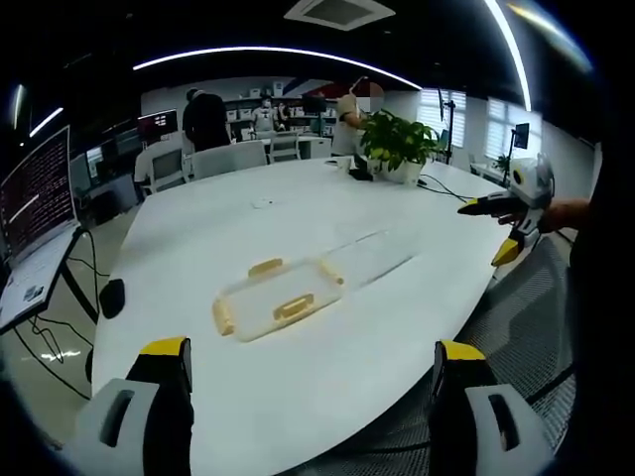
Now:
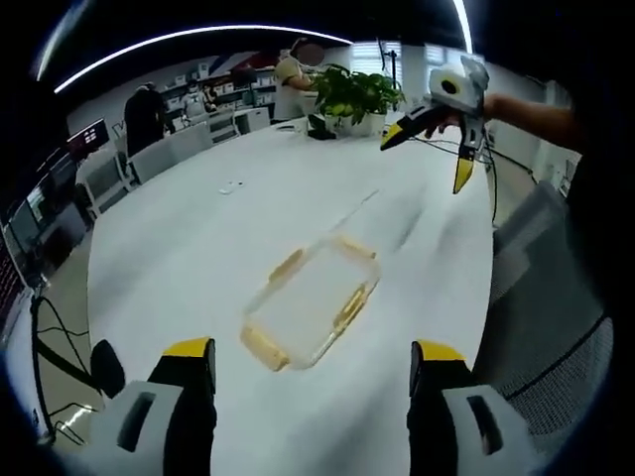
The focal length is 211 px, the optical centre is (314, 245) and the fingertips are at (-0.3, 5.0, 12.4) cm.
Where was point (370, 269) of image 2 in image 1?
[332, 290]
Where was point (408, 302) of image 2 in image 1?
[351, 325]
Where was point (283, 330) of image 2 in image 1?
[242, 311]
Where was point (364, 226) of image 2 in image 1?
[347, 259]
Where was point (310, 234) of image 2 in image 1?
[299, 251]
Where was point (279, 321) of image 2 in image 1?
[242, 304]
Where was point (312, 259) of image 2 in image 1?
[291, 271]
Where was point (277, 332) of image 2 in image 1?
[237, 310]
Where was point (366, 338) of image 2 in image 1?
[299, 338]
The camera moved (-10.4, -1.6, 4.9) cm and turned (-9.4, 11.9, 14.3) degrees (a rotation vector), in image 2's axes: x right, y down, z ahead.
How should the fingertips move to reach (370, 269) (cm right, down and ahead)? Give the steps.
Same point in image 1: (332, 290)
Lens distortion: small
With the camera's turn undone = (332, 290) rotated by (9.4, -11.9, -14.3) degrees = (295, 255)
Shift in x = 295 - 370 = -75 px
Pixels from centre = 295 - 314 = -19 px
Depth = (focal length * move right - pixels from centre * move ahead) / shift = (211 * (-10.4) - (-19) * 4.9) / (-75) = (-2194.4 - (-93.1)) / (-75) = -2101.3 / (-75) = 28.0 cm
Right of the camera ~ 7.6 cm
Down from the camera ~ 3.3 cm
From the fingertips = (right, down, depth) - fingertips = (7.6, 3.3, 28.0) - (-0.3, 5.0, 12.4) = (7.9, -1.7, 15.6) cm
If I closed now, would that point be between the fingertips? no
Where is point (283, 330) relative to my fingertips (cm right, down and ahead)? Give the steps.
Same point in image 1: (242, 311)
Lens distortion: small
With the camera's turn undone = (242, 311) rotated by (9.4, -11.9, -14.3) degrees = (210, 301)
Shift in x = 210 - 283 = -73 px
Pixels from centre = 210 - 314 = -104 px
Depth = (focal length * move right - pixels from centre * move ahead) / shift = (211 * (-10.4) - (-104) * 4.9) / (-73) = (-2194.4 - (-509.6)) / (-73) = -1684.8 / (-73) = 23.1 cm
Right of the camera ~ -3.7 cm
Down from the camera ~ 10.0 cm
From the fingertips = (right, down, depth) - fingertips = (-3.7, 10.0, 23.1) - (-0.3, 5.0, 12.4) = (-3.4, 5.0, 10.7) cm
If I closed now, would that point be between the fingertips? no
